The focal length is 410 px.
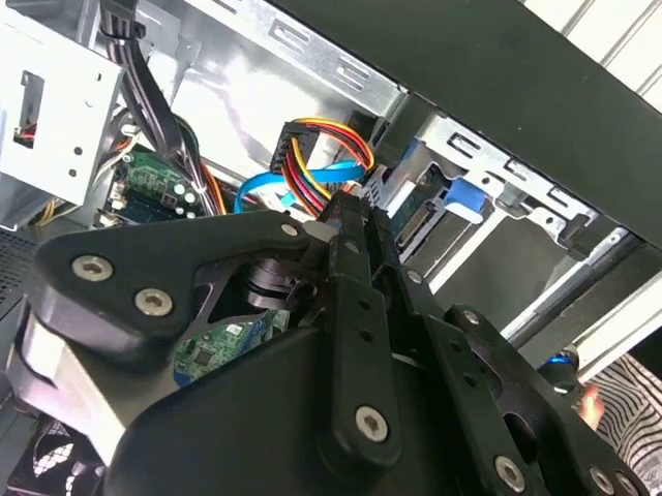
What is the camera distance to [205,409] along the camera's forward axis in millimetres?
61

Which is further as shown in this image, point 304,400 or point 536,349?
point 536,349

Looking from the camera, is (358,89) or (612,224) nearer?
(358,89)

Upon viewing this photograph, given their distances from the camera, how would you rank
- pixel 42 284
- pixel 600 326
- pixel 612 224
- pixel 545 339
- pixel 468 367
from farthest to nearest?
pixel 600 326
pixel 545 339
pixel 612 224
pixel 468 367
pixel 42 284

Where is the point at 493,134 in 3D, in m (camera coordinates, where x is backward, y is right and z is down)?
(-0.136, 0.055, -0.037)

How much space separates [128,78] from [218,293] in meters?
0.124

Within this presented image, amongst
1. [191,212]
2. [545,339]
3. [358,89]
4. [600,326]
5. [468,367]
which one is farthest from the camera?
[600,326]

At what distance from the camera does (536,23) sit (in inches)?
4.66

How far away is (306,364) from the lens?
7.8cm

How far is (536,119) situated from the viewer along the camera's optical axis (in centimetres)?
13.4

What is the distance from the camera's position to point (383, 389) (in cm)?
7.1

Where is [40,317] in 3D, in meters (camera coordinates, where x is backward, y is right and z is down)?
(-0.066, -0.047, 0.012)

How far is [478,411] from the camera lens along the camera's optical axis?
2.99 inches

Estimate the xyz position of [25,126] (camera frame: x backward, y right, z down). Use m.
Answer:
(-0.149, -0.112, -0.044)

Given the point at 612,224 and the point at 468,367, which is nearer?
the point at 468,367

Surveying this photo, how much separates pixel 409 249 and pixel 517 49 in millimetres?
91

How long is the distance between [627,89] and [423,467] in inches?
5.23

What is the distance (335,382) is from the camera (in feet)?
0.221

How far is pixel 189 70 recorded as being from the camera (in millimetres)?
288

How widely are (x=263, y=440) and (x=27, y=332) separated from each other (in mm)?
45

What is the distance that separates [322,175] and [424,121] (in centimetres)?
8.1

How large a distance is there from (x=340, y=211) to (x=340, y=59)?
0.157 ft

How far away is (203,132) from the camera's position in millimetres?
313
